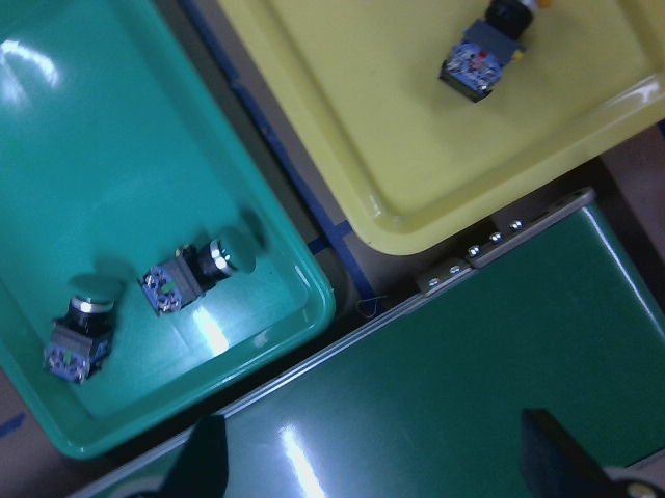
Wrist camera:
In this picture, how far from the camera is the spot at pixel (321, 196)?
approximately 353 mm
Is it the case that the spot at pixel (377, 327) is closer to the camera than the spot at pixel (134, 289)?
yes
Any idea how far the spot at pixel (377, 327) is from the spot at pixel (80, 310)?
approximately 215 mm
